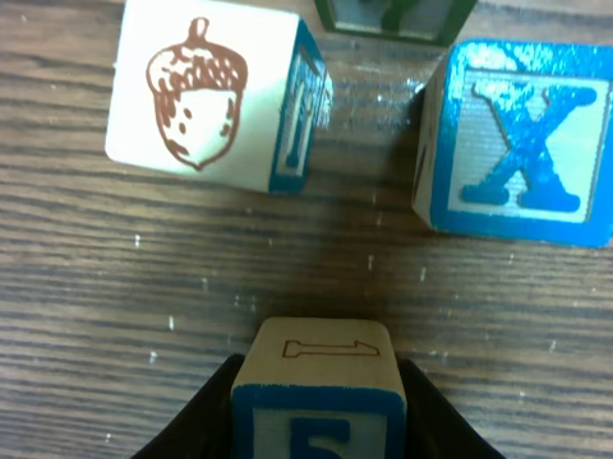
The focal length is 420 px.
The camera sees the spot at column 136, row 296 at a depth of 0.110 m.
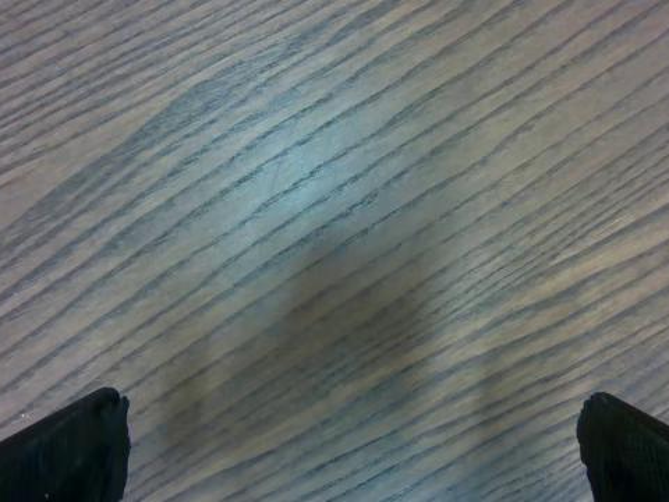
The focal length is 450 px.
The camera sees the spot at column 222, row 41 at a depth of 0.164 m.
